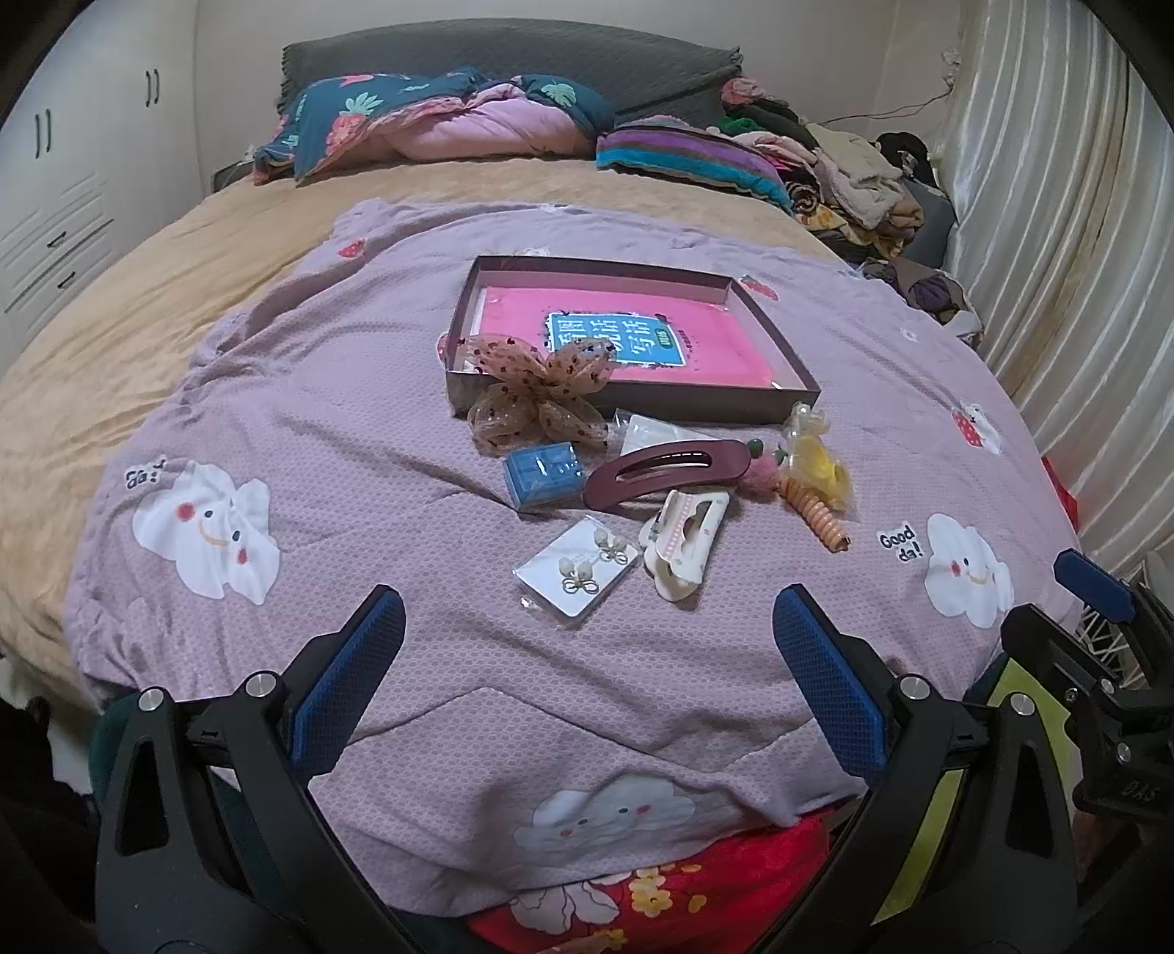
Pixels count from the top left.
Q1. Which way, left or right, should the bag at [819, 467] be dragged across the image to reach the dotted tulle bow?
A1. left

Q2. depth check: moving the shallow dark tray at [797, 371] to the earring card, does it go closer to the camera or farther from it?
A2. closer

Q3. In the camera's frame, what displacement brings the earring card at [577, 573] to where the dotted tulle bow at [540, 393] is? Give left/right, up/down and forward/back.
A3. left 24mm / up 103mm / forward 53mm

